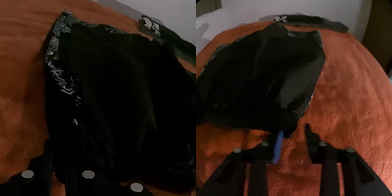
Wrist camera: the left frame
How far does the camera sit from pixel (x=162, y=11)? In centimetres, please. about 101.7 cm
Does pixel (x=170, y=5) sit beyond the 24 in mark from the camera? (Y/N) Y
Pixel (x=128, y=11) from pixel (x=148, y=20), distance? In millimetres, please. about 423 mm
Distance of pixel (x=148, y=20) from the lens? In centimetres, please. about 72.5 cm
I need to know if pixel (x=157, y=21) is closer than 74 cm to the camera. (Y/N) N
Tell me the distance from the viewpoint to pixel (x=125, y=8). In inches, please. about 41.5 in
